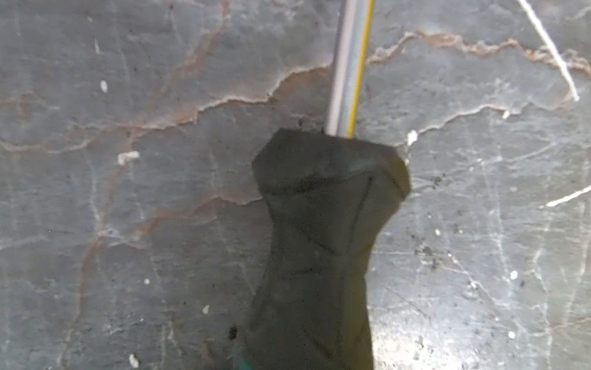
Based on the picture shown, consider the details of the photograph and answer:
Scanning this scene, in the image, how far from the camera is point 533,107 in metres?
0.091

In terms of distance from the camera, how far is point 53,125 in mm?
81

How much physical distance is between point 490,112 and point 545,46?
0.057 ft

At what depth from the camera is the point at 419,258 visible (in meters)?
0.093

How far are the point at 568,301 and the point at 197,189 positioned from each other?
3.65 inches

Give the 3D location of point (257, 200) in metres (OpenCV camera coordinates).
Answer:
(-0.009, 0.003, 0.087)

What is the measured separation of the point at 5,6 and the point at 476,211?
10.7cm

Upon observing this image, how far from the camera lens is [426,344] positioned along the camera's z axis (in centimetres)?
9.7

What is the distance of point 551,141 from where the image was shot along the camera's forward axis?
0.092m

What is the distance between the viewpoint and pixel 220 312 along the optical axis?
0.090 m

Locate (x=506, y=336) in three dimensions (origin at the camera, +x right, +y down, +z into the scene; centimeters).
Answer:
(5.2, 3.5, 9.9)

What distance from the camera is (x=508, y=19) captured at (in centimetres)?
8.7

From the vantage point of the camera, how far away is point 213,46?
82mm

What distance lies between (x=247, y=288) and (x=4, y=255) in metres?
0.053

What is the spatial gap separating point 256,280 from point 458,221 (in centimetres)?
4.8

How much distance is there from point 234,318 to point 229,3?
0.209 feet

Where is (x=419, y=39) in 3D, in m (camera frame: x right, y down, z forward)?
(0.026, -0.029, 0.086)

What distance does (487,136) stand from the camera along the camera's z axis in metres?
0.091
